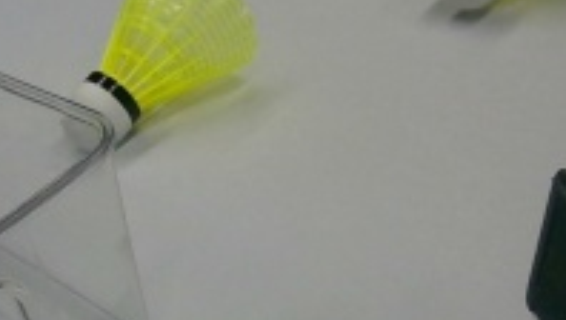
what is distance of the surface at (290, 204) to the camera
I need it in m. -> 0.224
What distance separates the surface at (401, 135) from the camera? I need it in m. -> 0.257
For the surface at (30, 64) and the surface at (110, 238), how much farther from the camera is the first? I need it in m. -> 0.186
